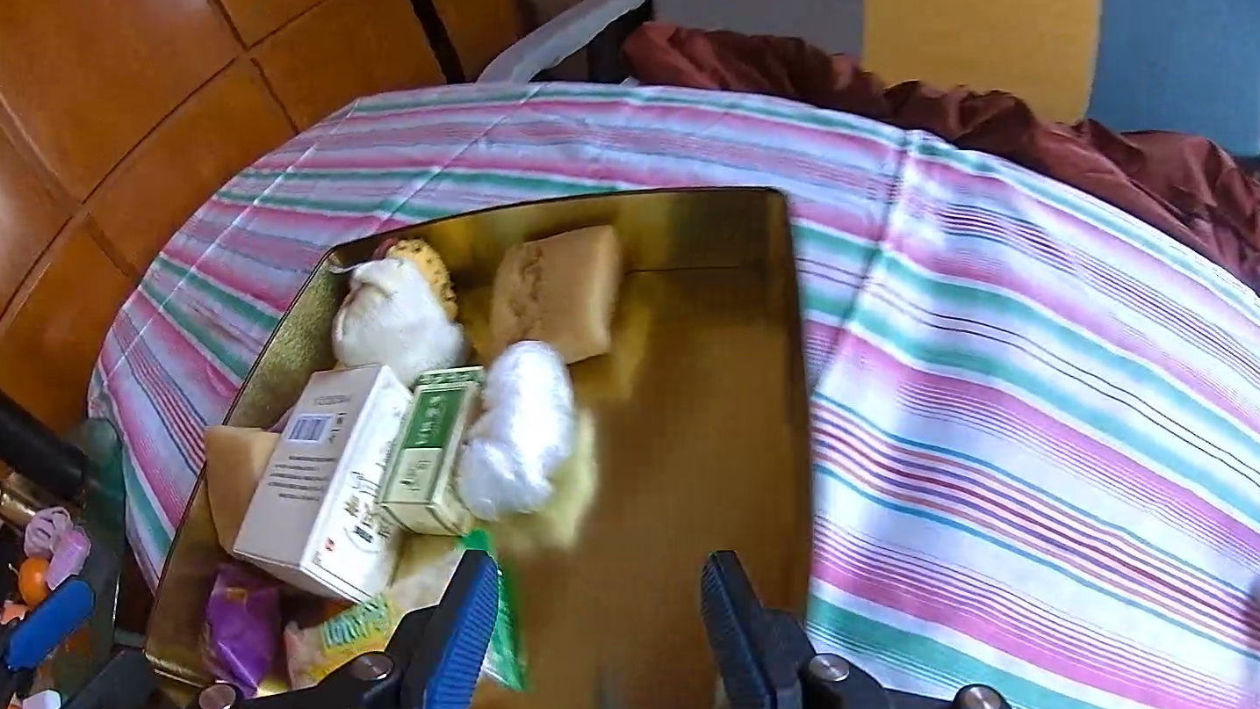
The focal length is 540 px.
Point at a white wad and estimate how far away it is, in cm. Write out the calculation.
Pixel: (523, 439)
Edge pixels: (494, 521), (551, 346)
Size in pixels = √((551 − 494)² + (521 − 346)²) = 184 px
True size ≈ 7.5 cm
Distance from the camera = focal length × true size ÷ size in pixels = 540 × 7.5 ÷ 184 = 22.0 cm
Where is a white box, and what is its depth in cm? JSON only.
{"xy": [322, 474], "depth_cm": 19.3}
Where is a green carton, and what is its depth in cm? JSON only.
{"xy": [426, 457], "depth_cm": 21.1}
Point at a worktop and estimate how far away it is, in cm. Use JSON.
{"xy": [1050, 350], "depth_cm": 19.8}
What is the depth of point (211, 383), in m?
0.357
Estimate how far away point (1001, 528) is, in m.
0.167
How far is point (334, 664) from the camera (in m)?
0.172
